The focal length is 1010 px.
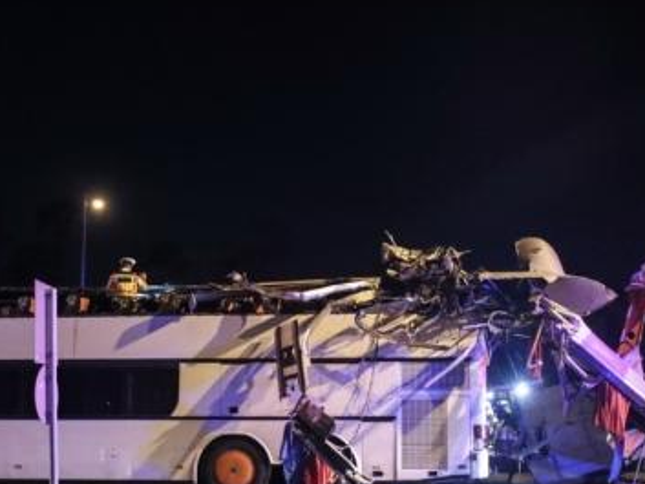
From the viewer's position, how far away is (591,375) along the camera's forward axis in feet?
47.6

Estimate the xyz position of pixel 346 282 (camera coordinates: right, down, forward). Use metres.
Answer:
(0.34, 0.58, 14.55)

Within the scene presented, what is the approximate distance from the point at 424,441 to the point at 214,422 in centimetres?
297

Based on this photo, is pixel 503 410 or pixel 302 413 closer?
pixel 302 413

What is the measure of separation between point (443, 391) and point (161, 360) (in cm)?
404

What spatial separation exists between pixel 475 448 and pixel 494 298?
209cm

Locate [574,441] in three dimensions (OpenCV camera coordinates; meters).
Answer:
(3.75, 2.96, 14.97)

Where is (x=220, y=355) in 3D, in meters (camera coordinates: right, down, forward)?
(-1.47, 1.63, 14.42)

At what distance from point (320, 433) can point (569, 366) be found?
3974mm

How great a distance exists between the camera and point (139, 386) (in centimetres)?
1447

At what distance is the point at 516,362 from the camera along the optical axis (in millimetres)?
15048

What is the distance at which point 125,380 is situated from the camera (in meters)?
14.5

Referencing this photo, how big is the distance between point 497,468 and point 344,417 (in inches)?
154

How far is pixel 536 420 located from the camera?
1533 centimetres

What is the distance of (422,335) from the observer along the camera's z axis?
559 inches

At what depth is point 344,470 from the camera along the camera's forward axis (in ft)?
42.3

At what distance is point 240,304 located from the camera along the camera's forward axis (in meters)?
14.7

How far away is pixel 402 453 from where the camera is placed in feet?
45.9

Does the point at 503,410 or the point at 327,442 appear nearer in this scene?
the point at 327,442

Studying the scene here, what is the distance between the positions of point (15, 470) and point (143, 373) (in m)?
2.36
